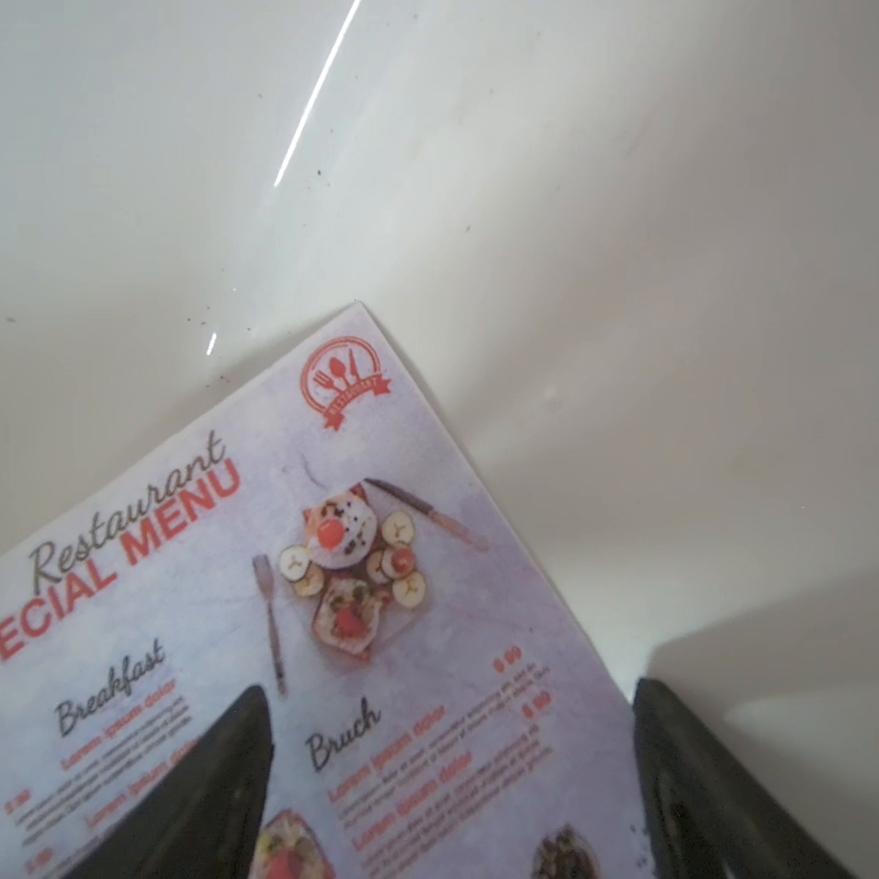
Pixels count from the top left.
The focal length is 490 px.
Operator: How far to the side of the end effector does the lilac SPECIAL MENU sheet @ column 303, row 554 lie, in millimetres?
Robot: 36 millimetres left
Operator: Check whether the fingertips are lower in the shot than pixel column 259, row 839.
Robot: no
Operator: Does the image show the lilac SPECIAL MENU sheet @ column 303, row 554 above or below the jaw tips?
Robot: above
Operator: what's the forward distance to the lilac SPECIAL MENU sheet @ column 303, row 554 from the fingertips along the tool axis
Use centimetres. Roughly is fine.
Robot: approx. 3 centimetres
